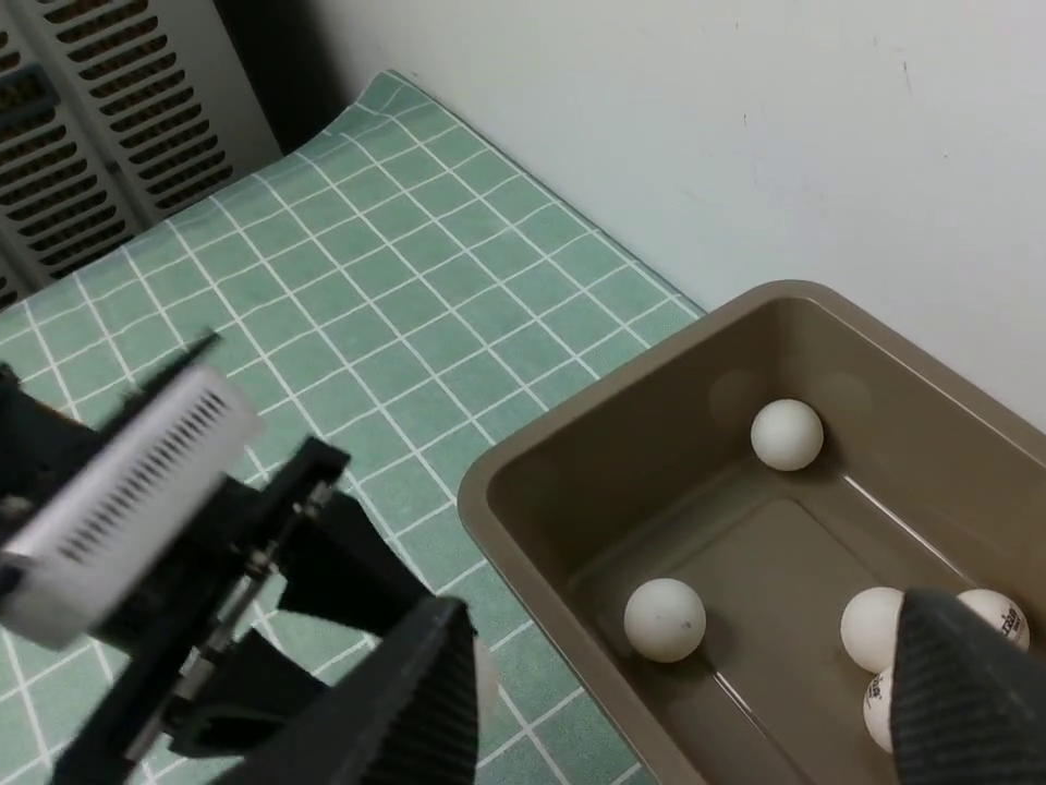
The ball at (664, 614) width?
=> ~4.0 centimetres
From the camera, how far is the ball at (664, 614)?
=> ~47.4 centimetres
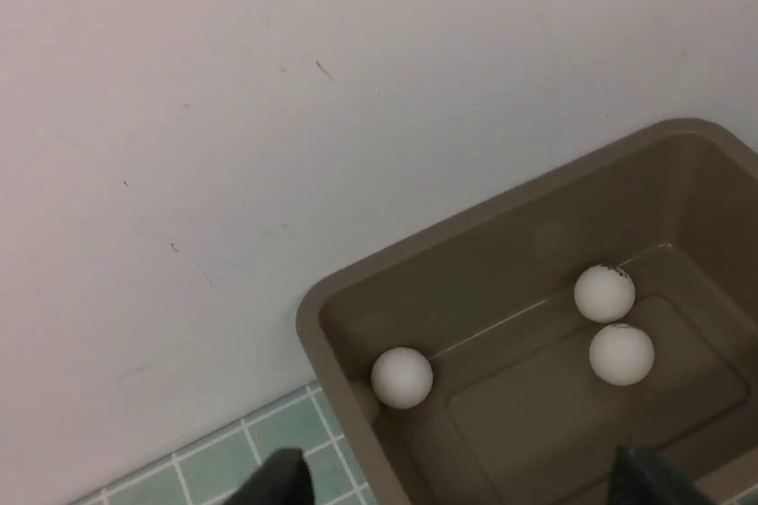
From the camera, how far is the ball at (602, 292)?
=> ~52.9 centimetres
